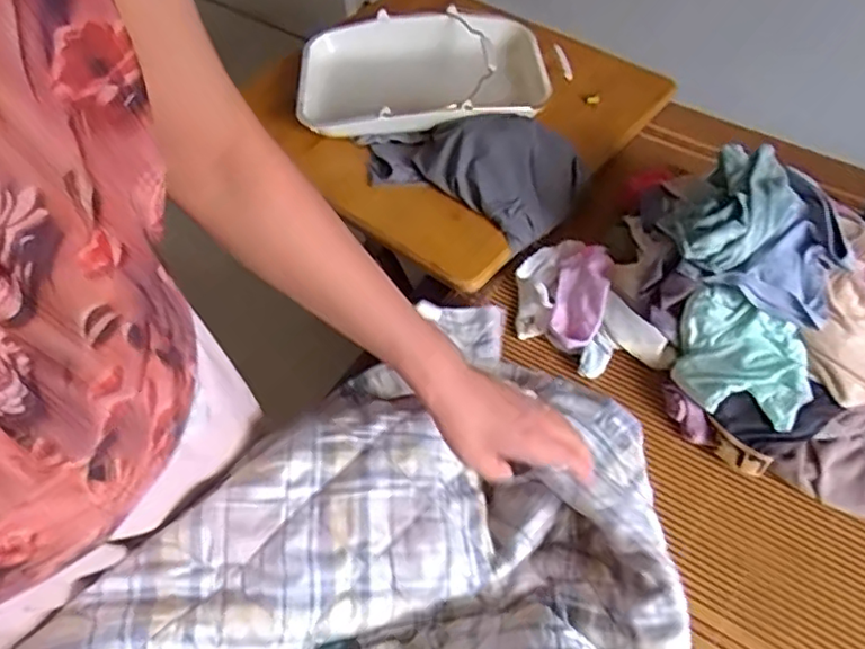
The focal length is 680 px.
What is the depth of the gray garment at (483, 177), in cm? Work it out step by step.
Edge pixels: (364, 138), (552, 230)
True size ≈ 30.8 cm
Size in the image = √((552 - 364)² + (230 - 138)²) = 209 px
Depth = focal length × true size / size in the image = 680 × 30.8 / 209 = 100.2 cm
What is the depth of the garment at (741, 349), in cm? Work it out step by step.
Edge pixels: (674, 361), (812, 398)
True size ≈ 16.0 cm
Size in the image = √((812 - 674)² + (398 - 361)²) = 143 px
Depth = focal length × true size / size in the image = 680 × 16.0 / 143 = 76.1 cm
